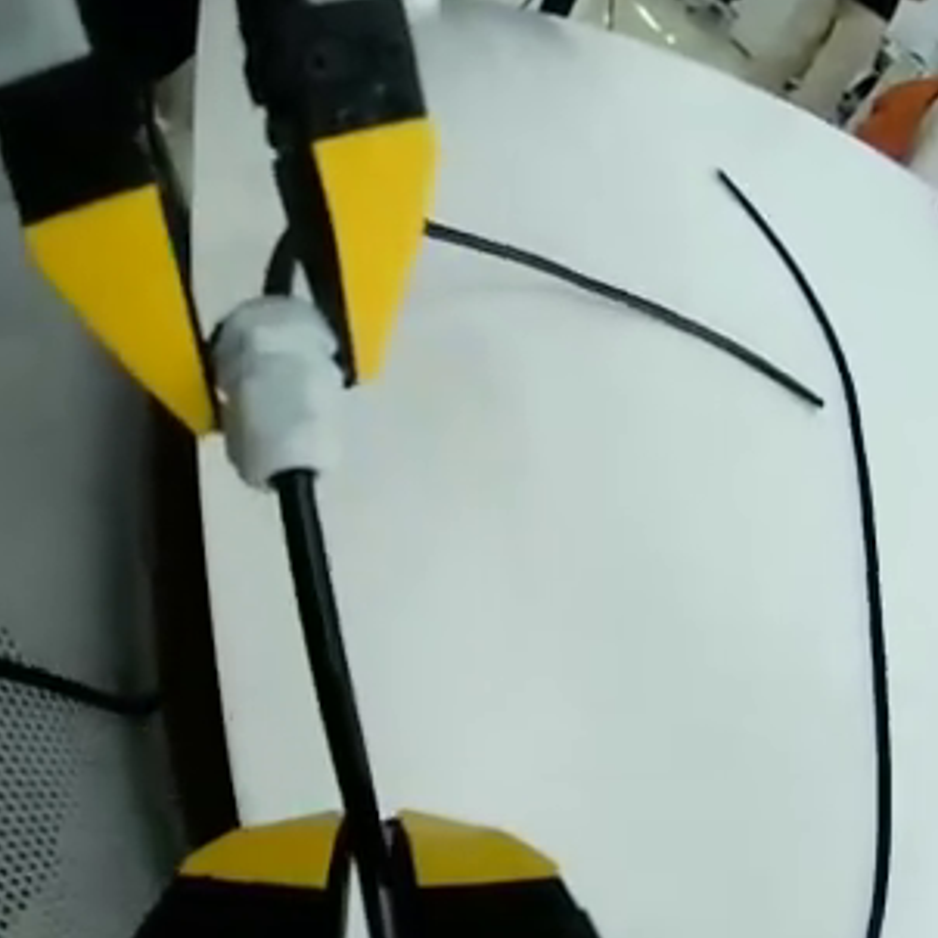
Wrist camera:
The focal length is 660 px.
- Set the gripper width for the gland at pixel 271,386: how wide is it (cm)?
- 2.0 cm.
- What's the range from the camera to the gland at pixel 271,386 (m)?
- 0.100 m.
